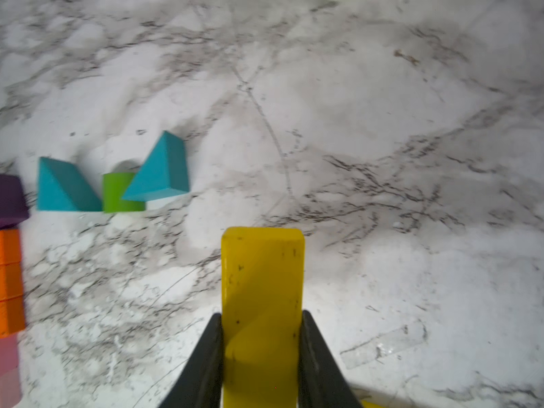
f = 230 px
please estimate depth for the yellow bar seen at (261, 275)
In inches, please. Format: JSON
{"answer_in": 3.0}
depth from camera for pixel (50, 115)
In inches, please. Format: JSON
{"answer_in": 8.3}
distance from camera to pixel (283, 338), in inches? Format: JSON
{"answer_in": 3.1}
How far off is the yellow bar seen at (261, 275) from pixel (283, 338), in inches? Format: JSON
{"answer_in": 0.9}
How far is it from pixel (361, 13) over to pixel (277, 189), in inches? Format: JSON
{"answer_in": 5.4}
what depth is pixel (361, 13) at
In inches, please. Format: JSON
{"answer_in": 6.7}
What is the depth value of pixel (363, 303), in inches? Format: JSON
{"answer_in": 6.4}
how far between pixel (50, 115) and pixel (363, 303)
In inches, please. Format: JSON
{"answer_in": 12.5}
